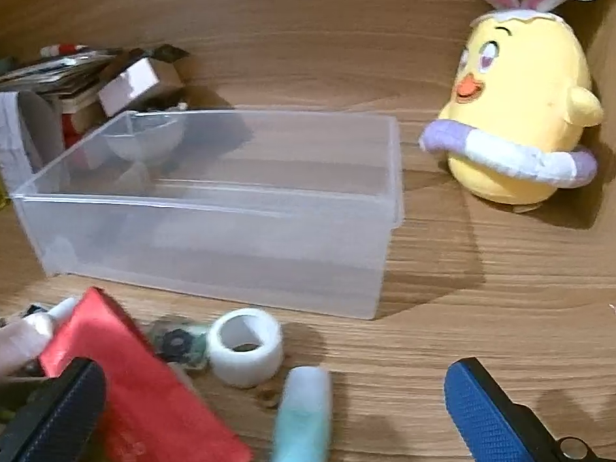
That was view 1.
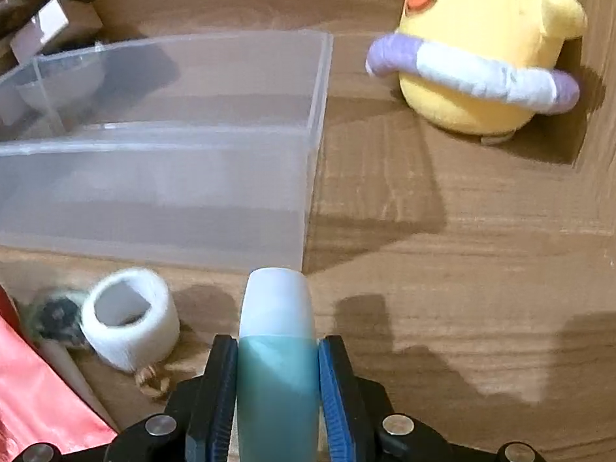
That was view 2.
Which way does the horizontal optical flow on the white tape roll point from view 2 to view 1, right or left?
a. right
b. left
a. right
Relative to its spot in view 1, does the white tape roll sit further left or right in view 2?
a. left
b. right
a. left
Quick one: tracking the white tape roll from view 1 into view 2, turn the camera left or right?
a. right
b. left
b. left
